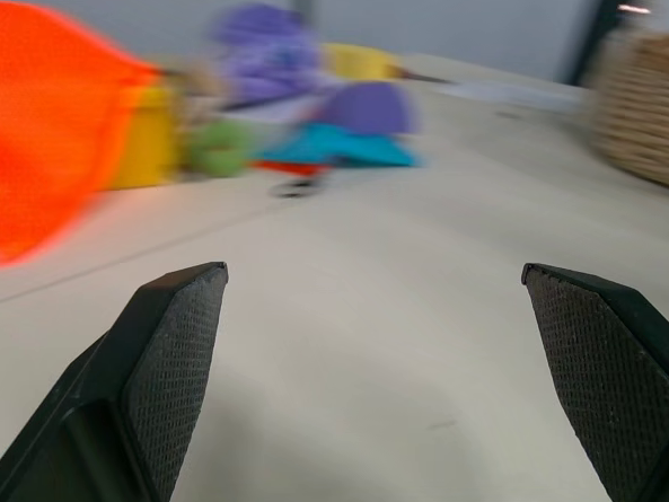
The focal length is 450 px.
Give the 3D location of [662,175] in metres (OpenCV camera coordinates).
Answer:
(0.274, -0.063, 0.367)

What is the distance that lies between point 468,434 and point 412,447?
0.02 m

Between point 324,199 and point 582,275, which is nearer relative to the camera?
point 582,275

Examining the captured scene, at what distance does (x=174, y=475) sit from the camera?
0.07m

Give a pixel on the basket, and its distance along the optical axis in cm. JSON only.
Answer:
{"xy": [651, 108], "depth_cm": 35.0}

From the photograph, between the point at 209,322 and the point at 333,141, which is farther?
the point at 333,141

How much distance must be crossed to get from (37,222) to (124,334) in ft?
0.76

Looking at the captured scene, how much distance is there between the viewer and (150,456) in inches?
2.53

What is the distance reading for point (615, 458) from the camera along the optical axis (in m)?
0.07

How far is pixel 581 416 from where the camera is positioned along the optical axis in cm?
8.1

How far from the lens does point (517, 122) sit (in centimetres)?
51.8

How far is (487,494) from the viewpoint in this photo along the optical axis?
14.1 centimetres

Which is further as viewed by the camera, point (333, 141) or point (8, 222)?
point (333, 141)

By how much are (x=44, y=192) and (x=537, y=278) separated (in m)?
0.26

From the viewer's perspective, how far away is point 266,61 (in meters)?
0.42

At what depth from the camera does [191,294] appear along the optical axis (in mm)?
80

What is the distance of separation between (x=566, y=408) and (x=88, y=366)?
0.276 ft

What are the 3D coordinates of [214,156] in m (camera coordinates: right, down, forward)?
(-0.089, -0.071, 0.332)
